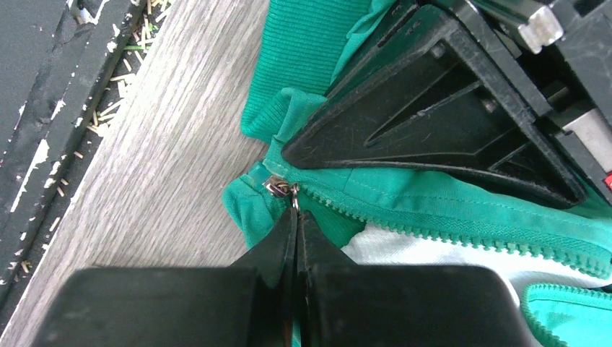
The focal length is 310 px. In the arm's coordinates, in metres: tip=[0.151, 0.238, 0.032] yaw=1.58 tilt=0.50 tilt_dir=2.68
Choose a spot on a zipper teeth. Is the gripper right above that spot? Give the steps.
Zipper teeth: pixel (581, 263)
Going straight down, the gripper lands at: (286, 193)
Offset right in the image ≈ 0.091 m
Offset up in the image ≈ 0.004 m
Image right, in the arm's axes = (cos(yaw), sin(yaw)) = (cos(1.58), sin(1.58)) = (-0.009, 1.000)
Image up, in the arm's axes = (-sin(yaw), cos(yaw)) = (-1.000, -0.009)
Move = offset right × image right + offset up × image up = 0.091 × (-0.009, 1.000) + 0.004 × (-1.000, -0.009) = (-0.005, 0.091) m
Goal = tip + move = (0.151, 0.238) + (-0.005, 0.091) = (0.146, 0.329) m
Length of the move = √((-0.005)² + 0.091²) = 0.091 m
Lined up (within 0.02 m)? 0.091 ≥ 0.02, so no
